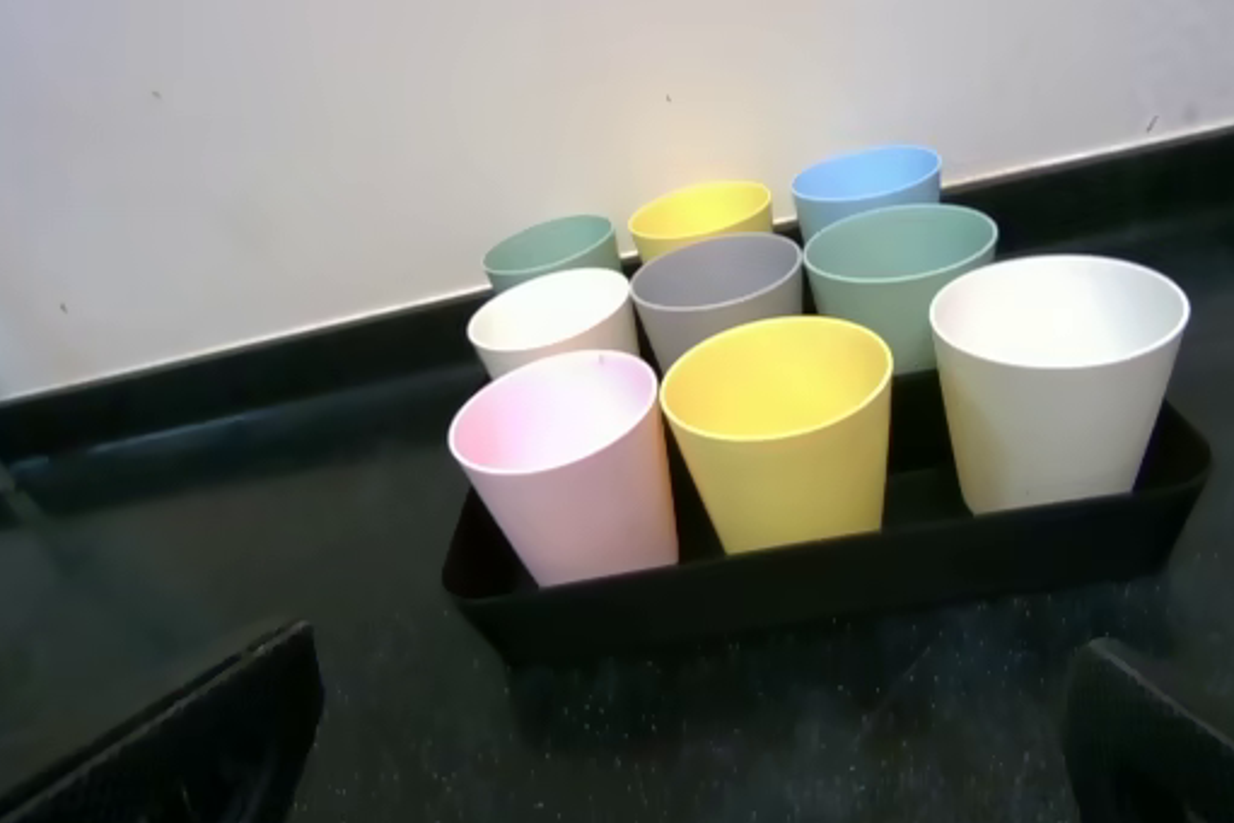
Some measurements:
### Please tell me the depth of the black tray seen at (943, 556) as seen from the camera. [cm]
25.3

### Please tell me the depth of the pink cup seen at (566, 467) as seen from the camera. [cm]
24.4

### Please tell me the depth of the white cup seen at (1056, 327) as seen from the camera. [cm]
28.6

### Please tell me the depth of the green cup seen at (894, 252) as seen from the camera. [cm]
36.8

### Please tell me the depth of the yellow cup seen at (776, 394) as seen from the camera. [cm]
30.1

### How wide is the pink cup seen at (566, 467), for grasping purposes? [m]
0.067

